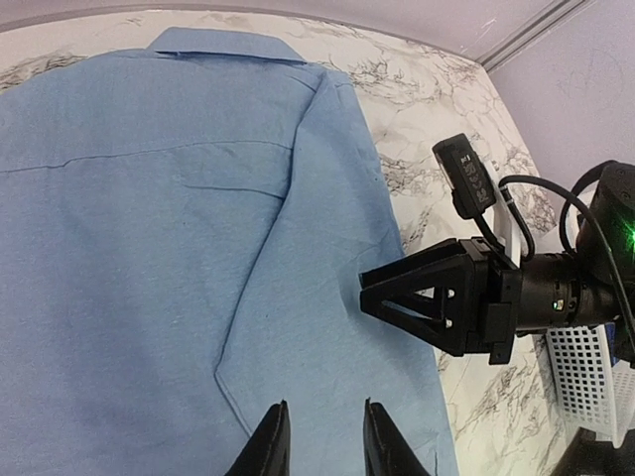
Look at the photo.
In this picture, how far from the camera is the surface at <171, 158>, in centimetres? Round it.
Approx. 22 cm
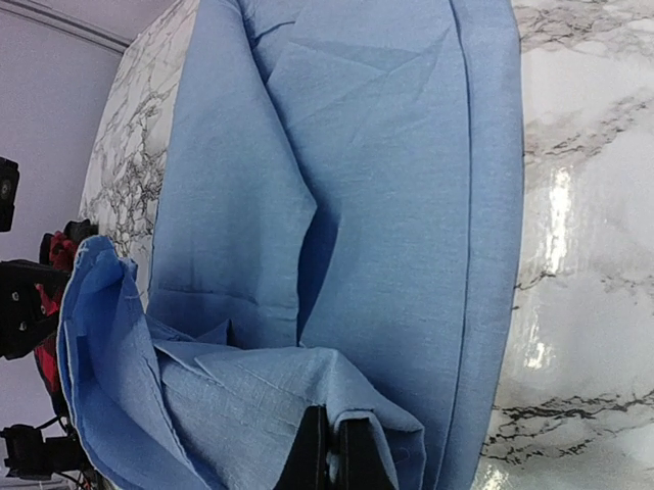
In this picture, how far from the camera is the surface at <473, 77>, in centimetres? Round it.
Approx. 13 cm
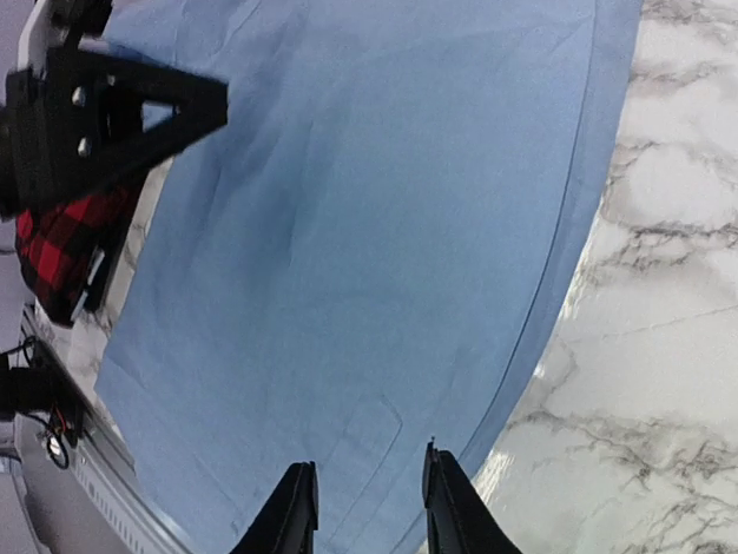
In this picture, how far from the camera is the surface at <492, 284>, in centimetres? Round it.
Approx. 21 cm
